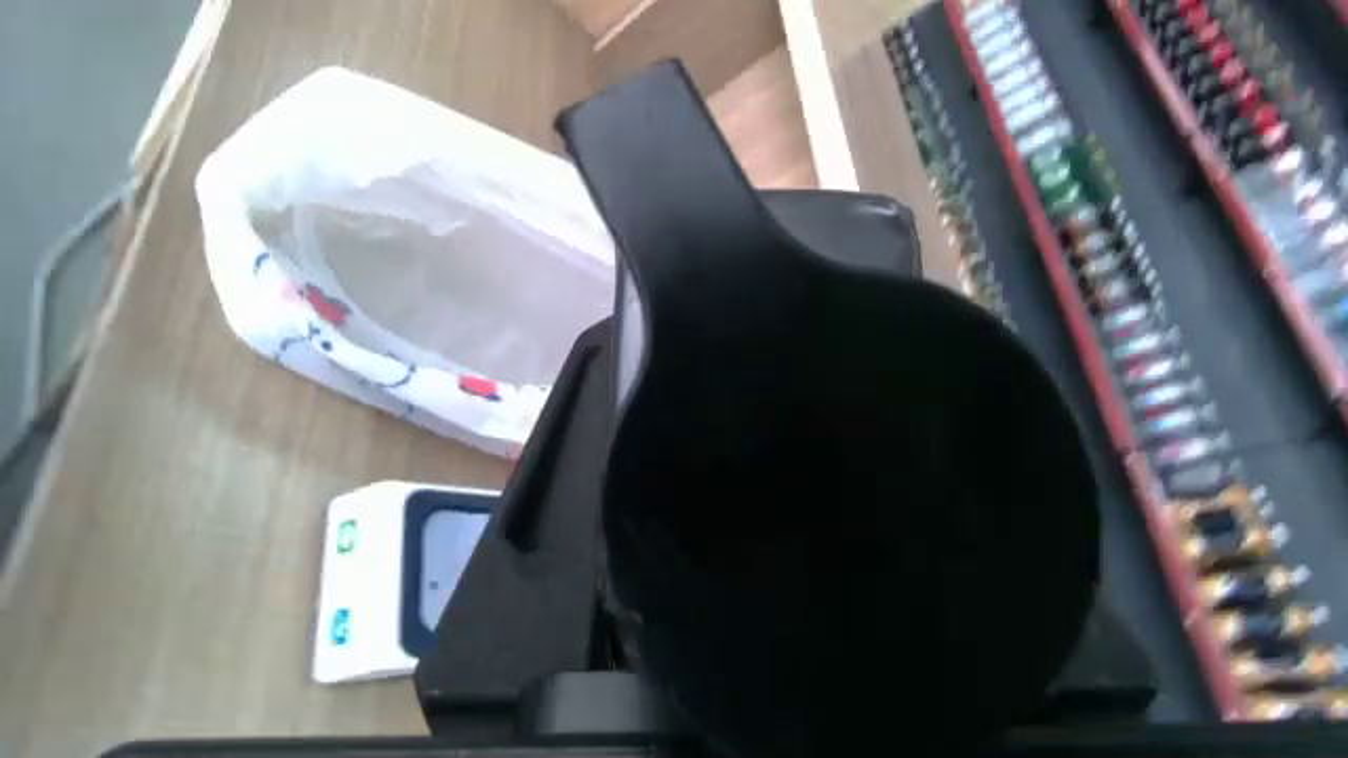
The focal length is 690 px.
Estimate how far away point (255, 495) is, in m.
0.348
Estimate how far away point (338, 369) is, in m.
0.378
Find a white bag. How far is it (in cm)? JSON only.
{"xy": [409, 245], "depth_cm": 48.3}
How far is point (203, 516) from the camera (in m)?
0.326
